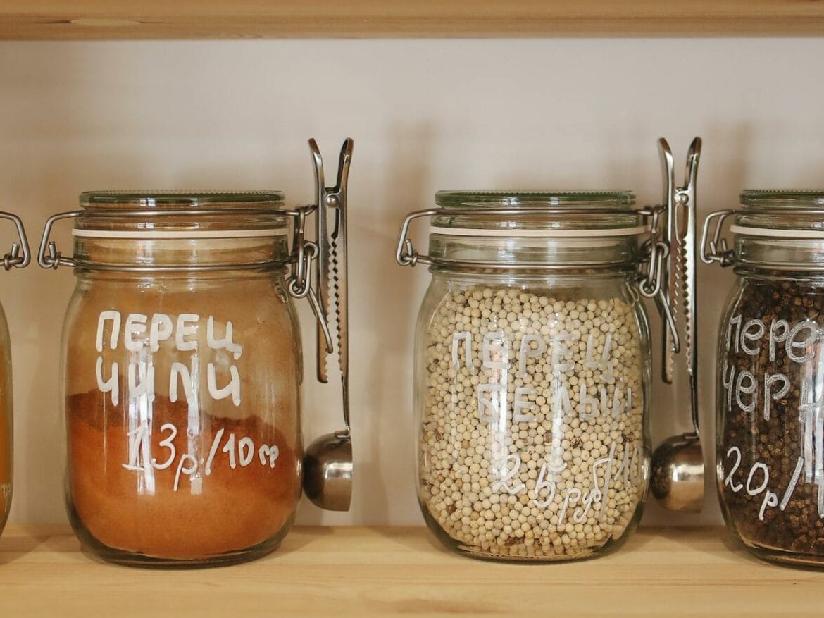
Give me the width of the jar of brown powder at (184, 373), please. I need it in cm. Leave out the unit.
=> 10.3
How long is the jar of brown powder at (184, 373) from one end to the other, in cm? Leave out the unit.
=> 16.3
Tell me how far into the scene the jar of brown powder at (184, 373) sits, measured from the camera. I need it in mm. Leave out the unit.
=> 955
